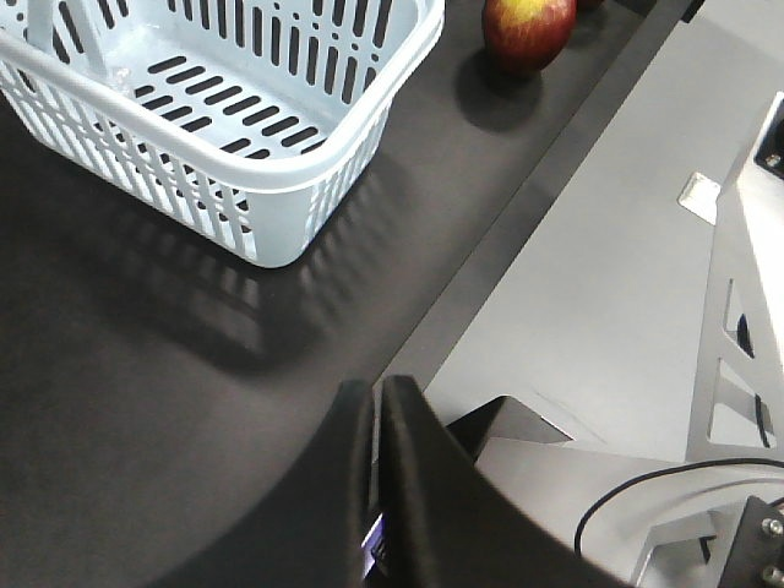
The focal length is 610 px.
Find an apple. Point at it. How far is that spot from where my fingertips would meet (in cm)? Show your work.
Where the fingertips would meet: at (380, 424), depth ≈ 12.0 cm
Apple: at (529, 27), depth ≈ 48.2 cm
Ahead = object depth − fingertip depth = 48.2 − 12.0 = 36.2 cm
Right of the fingertips ≈ 11.8 cm
Down from the fingertips ≈ -22.3 cm
Distance = √(ahead² + right² + down²) = √(36.2² + 11.8² + (-22.3)²) = 44.1 cm
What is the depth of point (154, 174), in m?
0.356
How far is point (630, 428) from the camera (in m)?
1.160
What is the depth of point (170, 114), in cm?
45.9
